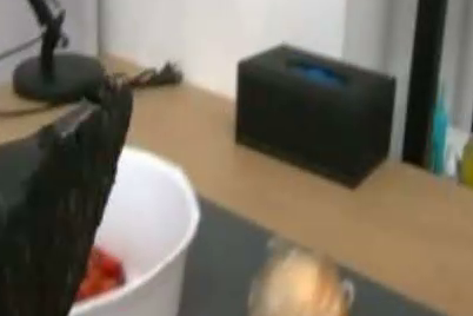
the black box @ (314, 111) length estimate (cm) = 22.5
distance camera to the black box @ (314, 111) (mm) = 774
